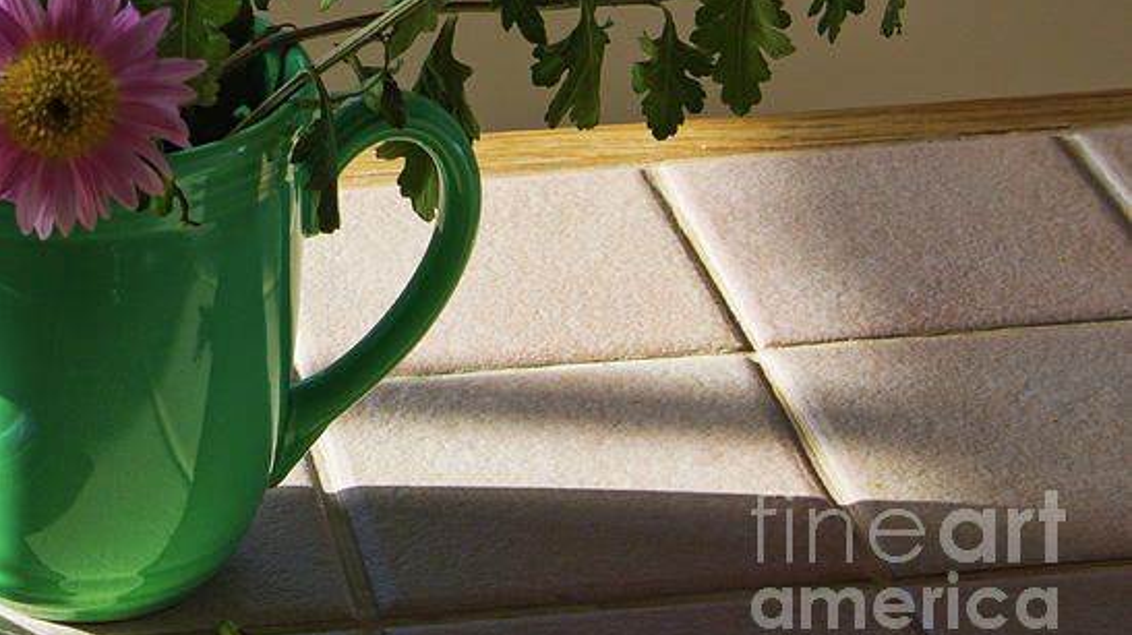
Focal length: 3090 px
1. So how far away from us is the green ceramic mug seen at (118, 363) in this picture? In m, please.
~0.620 m
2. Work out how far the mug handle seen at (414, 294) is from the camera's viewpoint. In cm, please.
~66.0 cm
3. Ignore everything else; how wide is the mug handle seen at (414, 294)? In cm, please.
~3.6 cm
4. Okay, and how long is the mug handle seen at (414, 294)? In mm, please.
~87 mm
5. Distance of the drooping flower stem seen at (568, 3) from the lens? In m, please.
~0.604 m
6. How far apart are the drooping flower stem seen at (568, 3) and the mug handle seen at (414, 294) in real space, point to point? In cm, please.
~8.7 cm
